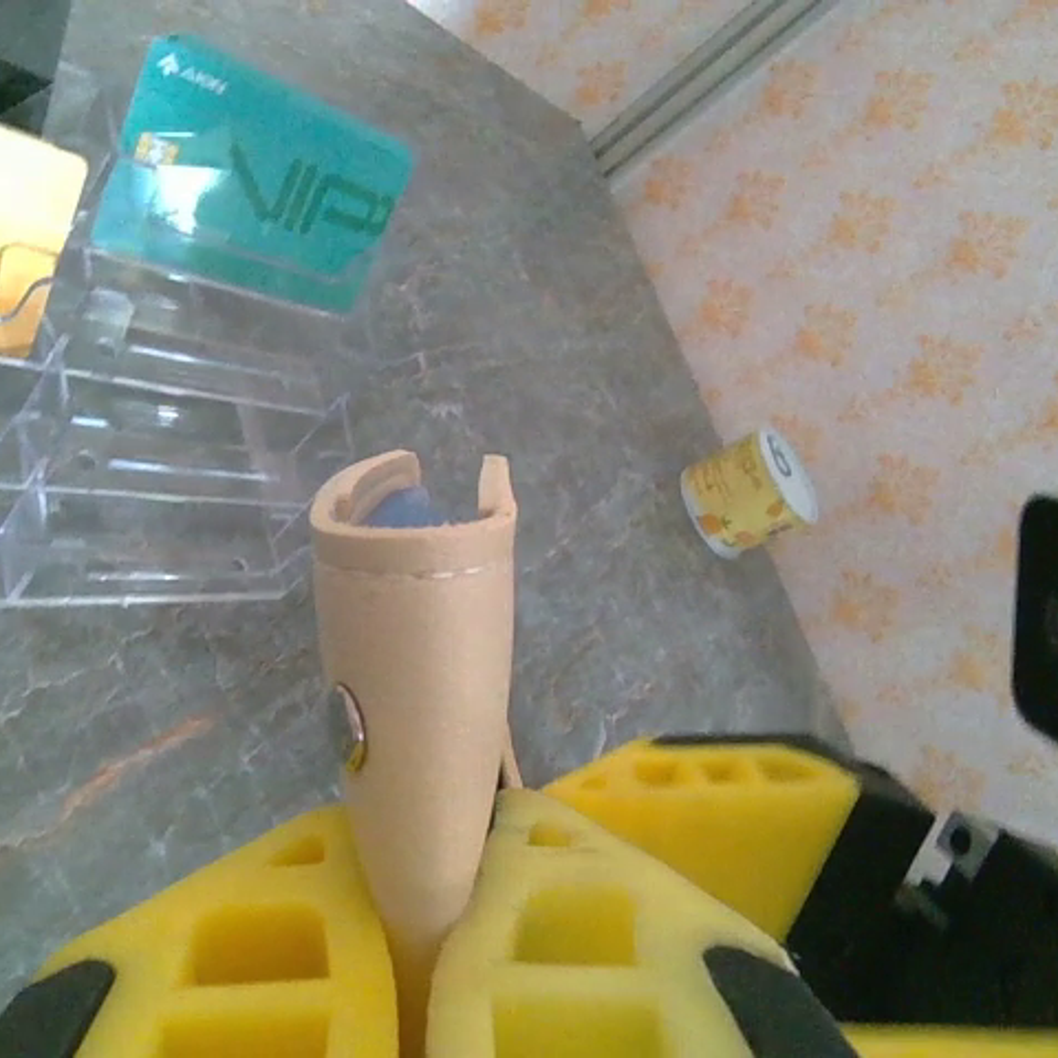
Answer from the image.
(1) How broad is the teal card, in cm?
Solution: 5.7cm
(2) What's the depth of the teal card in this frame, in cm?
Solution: 24.4cm
